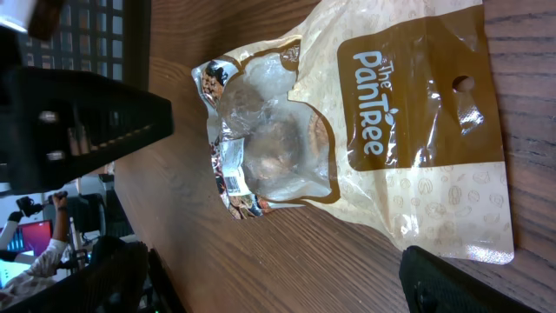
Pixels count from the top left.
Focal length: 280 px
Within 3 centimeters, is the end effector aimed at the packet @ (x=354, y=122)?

No

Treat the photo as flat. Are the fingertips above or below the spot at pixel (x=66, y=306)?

The fingertips appear above the spot at pixel (x=66, y=306) in the photo.

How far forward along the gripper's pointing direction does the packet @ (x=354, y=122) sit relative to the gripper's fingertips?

7.1 centimeters or so.

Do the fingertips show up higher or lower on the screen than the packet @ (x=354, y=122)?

The fingertips are lower in the image.

